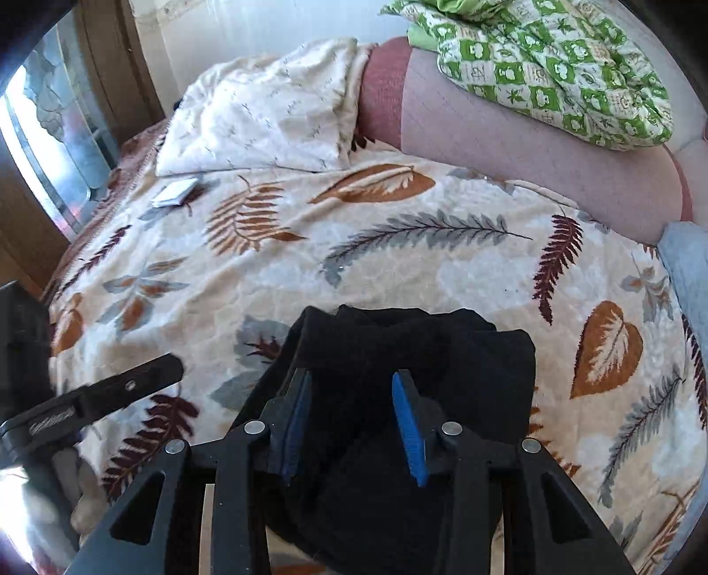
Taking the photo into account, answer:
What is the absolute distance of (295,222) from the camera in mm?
306

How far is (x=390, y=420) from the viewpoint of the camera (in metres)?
0.145

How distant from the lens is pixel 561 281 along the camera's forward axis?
0.814 feet

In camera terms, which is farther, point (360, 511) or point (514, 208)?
point (514, 208)

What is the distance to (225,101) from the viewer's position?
330mm

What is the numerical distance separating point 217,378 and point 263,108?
0.386 meters

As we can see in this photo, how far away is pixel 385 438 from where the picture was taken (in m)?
0.139

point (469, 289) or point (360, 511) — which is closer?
point (360, 511)

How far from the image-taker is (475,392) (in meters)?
0.152

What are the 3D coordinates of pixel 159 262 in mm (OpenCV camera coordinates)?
(-250, -56, 290)

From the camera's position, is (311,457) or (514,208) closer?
(311,457)

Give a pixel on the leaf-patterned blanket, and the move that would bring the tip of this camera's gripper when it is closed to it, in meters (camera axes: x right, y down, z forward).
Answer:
[398, 248], offset (0.051, -0.097, 0.155)

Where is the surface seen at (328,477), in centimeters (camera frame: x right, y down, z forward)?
(-1.2, 9.8, 13.2)

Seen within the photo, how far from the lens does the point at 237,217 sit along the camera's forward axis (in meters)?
0.327

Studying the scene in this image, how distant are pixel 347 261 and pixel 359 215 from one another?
75mm

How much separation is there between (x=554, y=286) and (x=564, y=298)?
0.019 metres

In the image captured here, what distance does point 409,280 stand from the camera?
26.2cm

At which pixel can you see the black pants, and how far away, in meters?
[412,345], 0.166 meters

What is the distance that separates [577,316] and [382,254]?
234 millimetres
